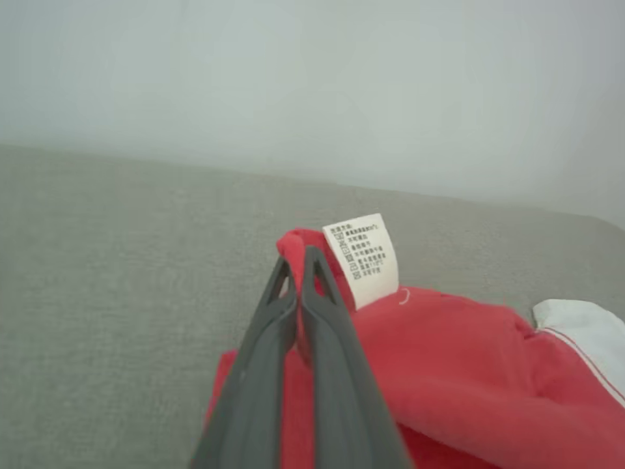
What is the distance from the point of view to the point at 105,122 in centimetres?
46.3

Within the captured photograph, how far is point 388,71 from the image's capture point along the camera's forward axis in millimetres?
476

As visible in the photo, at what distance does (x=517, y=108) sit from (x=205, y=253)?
560 millimetres

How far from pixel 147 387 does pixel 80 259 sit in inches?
4.69

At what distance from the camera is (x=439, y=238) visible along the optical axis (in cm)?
35.6

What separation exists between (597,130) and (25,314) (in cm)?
84.5

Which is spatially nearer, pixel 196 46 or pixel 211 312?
pixel 211 312

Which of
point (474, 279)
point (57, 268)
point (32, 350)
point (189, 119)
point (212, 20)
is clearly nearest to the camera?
point (32, 350)

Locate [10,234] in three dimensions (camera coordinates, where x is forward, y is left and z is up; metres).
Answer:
(0.232, 0.240, 0.000)

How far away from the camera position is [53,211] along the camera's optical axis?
0.851 feet

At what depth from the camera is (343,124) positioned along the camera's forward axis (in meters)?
0.521

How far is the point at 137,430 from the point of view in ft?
0.523

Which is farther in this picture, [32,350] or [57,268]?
[57,268]

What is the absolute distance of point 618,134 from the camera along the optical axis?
1.953 ft

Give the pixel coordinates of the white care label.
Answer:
(362,260)

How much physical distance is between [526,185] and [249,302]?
0.653 meters

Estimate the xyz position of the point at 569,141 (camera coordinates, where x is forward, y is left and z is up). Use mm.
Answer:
(595, -472, 170)

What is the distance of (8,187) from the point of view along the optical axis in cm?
27.1
